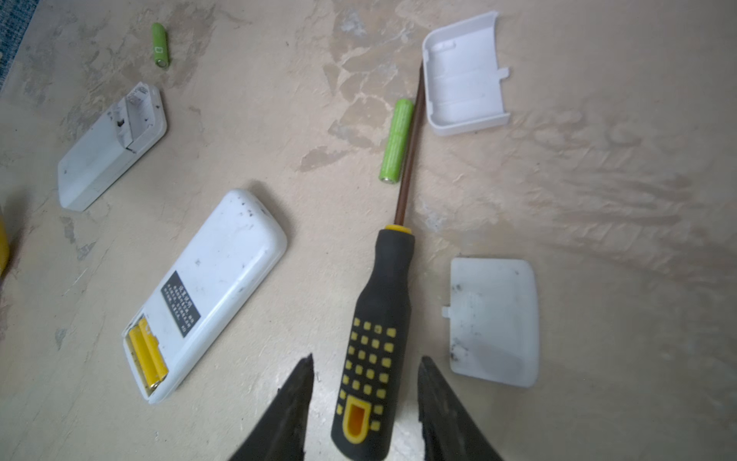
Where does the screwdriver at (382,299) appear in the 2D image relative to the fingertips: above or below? Above.
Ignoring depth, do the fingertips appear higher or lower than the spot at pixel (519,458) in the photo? Higher.
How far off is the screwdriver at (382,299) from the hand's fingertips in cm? 3.0 centimetres.
